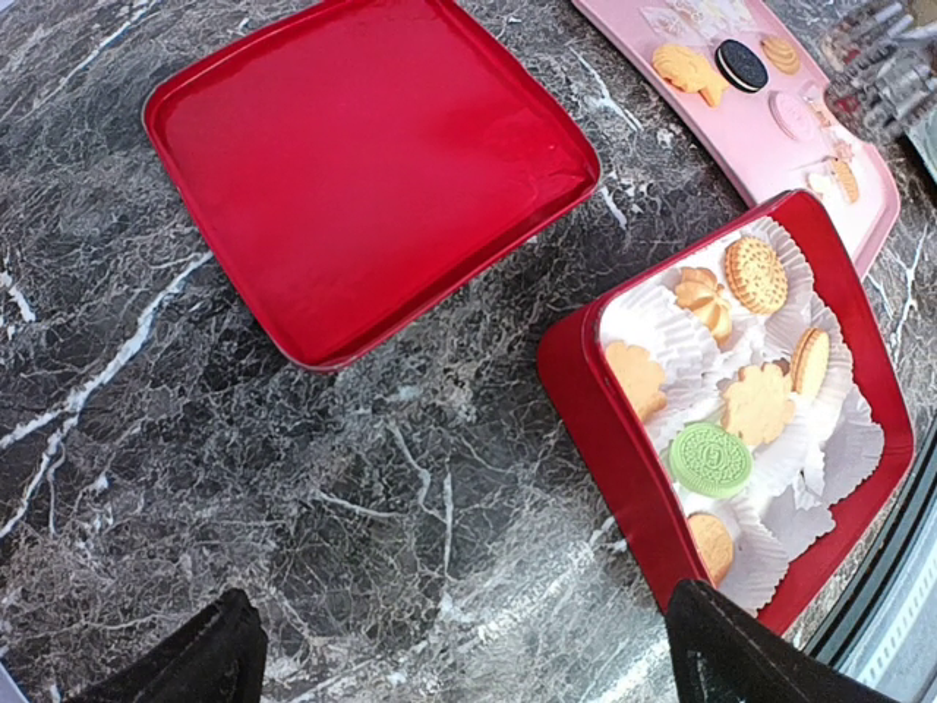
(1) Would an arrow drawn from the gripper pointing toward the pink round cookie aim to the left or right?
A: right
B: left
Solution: A
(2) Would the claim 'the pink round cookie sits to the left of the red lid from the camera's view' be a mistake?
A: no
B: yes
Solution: B
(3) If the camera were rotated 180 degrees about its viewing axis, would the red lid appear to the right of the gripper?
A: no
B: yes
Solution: B
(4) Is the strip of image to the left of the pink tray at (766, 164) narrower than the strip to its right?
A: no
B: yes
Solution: A
